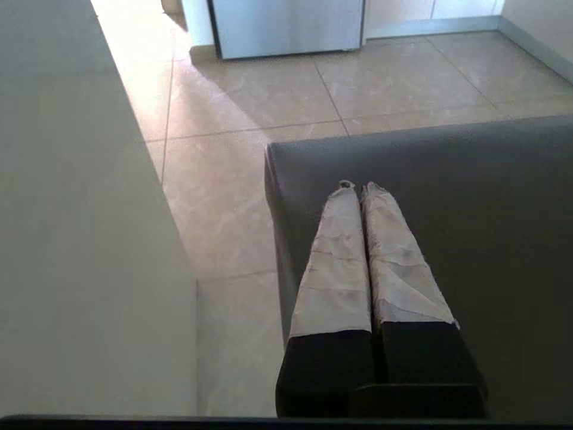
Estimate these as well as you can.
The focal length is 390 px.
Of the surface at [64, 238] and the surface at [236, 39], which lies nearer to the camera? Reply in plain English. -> Checking the surface at [64, 238] against the surface at [236, 39], the one with less depth is the surface at [64, 238].
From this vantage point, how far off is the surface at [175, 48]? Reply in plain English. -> Relative to the camera, the surface at [175, 48] sits at a depth of 1823 millimeters.
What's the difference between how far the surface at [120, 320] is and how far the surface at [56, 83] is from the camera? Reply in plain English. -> From the camera, the surface at [120, 320] is more distant than the surface at [56, 83] by 71 millimeters.
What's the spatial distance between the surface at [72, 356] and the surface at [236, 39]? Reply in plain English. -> distance from the surface at [72, 356] to the surface at [236, 39] is roughly 1559 millimeters
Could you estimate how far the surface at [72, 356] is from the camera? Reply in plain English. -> The distance between the lens and the surface at [72, 356] is 324 millimeters.
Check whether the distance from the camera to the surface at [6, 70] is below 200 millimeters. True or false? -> False.
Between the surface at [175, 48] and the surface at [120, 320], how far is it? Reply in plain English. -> Taking depth into account, the surface at [120, 320] and the surface at [175, 48] are 1668 millimeters apart.
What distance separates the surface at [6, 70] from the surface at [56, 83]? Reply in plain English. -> The direct distance between the surface at [6, 70] and the surface at [56, 83] works out to 75 millimeters.
